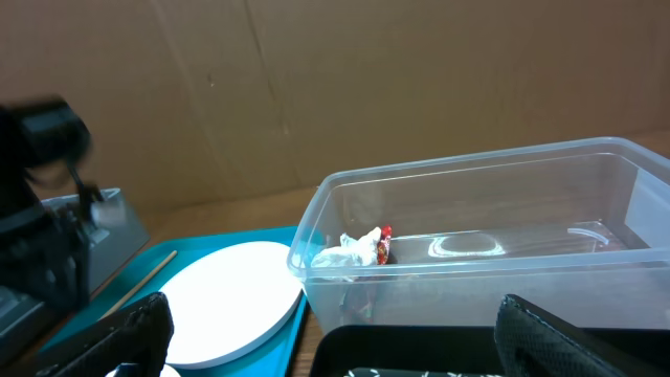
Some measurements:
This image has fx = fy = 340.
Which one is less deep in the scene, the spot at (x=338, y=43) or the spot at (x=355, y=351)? The spot at (x=355, y=351).
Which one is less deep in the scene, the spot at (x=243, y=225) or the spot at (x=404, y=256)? The spot at (x=404, y=256).
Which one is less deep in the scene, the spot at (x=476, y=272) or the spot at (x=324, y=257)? The spot at (x=476, y=272).
